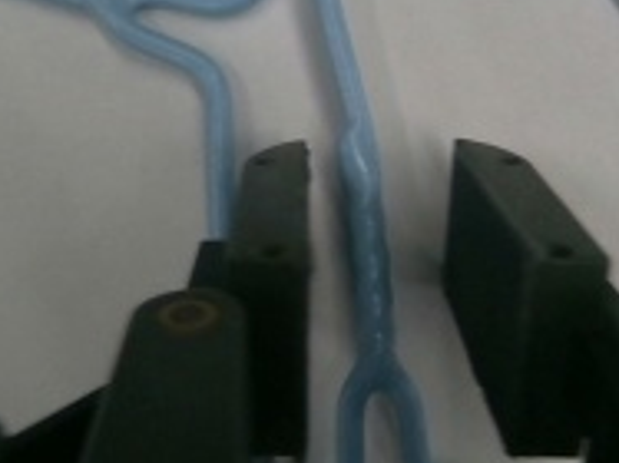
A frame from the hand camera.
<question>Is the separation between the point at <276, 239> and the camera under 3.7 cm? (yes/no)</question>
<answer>No.</answer>
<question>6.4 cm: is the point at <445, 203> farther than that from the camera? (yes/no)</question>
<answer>Yes.</answer>
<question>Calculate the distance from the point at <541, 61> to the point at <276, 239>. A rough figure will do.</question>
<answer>6 cm.</answer>
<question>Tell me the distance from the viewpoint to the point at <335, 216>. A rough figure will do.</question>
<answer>11 cm.</answer>
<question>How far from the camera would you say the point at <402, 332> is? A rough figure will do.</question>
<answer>11 cm.</answer>
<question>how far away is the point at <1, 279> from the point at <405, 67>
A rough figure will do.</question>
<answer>7 cm.</answer>
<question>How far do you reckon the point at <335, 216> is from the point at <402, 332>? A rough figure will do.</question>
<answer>2 cm.</answer>
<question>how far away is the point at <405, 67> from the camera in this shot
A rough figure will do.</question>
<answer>11 cm.</answer>
